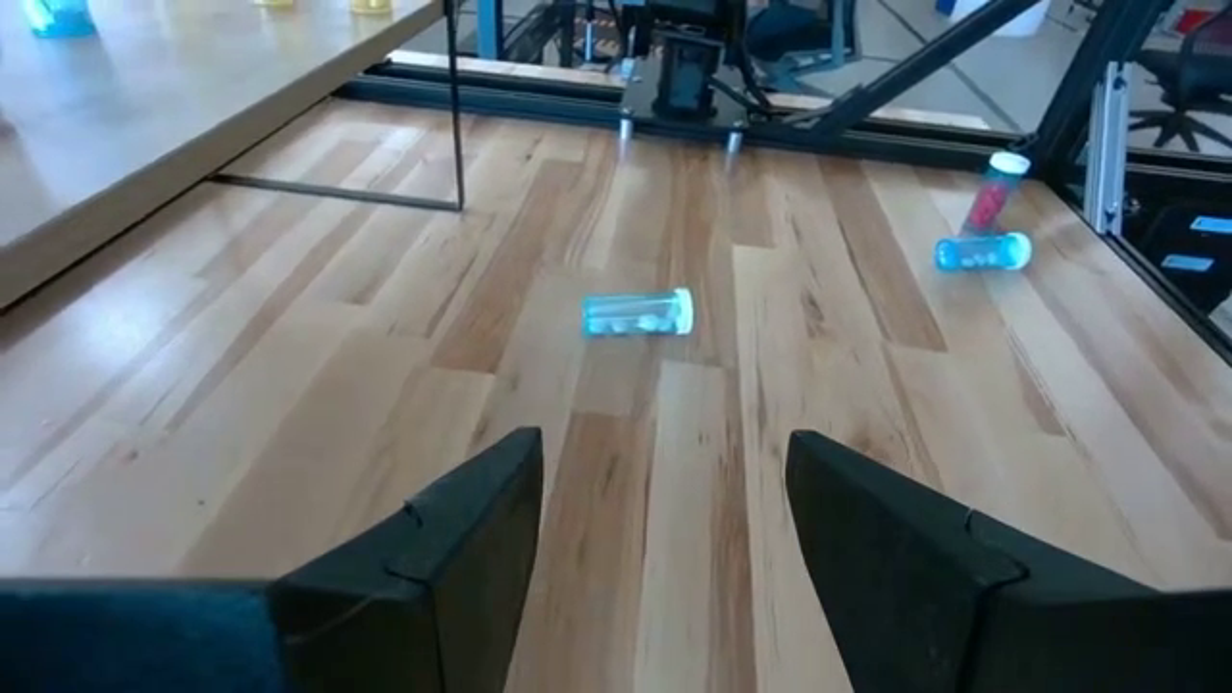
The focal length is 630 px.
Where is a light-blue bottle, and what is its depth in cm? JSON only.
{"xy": [640, 314], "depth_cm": 36.8}
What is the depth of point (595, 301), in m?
0.367
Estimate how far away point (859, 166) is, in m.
0.604
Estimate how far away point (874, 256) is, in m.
0.467
